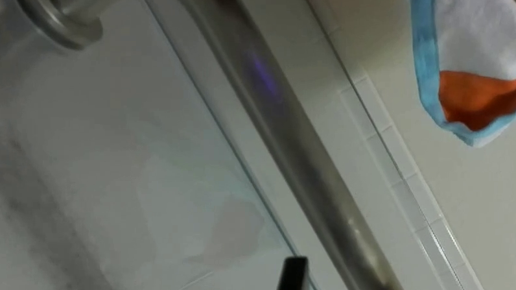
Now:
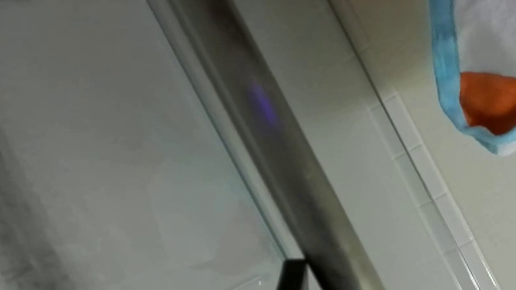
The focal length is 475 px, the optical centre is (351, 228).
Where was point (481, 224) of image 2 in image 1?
[450, 202]
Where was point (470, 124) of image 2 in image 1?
[449, 119]
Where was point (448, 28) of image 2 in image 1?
[429, 31]
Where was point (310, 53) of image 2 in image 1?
[280, 35]
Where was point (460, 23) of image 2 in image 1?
[441, 26]
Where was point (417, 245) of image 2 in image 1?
[389, 223]
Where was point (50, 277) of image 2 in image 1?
out of view
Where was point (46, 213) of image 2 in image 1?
[97, 246]
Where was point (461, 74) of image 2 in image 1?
[441, 73]
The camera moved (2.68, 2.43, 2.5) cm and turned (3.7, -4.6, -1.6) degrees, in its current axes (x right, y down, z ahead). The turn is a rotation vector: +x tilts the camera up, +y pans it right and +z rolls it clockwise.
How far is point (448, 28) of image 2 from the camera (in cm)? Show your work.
Match in image 1: (429, 31)
Lens distortion: small
With the camera's turn undone = (429, 31) rotated by (-3.7, 4.6, 1.6) degrees = (471, 66)
Disparity in y = 66 - 28 = 38 px
Pixels from centre = 66 - 228 = -162 px
Depth = (focal length × move down - pixels from centre × move ahead) / disparity = (475 × 2.43 - (-162) × 2.5) / 38 = (1154.25 - (-405)) / 38 = 1559.25 / 38 = 41.0 cm
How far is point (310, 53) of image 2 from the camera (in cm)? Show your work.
Match in image 1: (280, 35)
Lens distortion: small
With the camera's turn undone = (280, 35) rotated by (-3.7, 4.6, 1.6) degrees = (325, 70)
Disparity in y = 70 - 53 = 17 px
Pixels from centre = 70 - 228 = -158 px
Depth = (focal length × move down - pixels from centre × move ahead) / disparity = (475 × 2.43 - (-158) × 2.5) / 17 = (1154.25 - (-395)) / 17 = 1549.25 / 17 = 91.1 cm
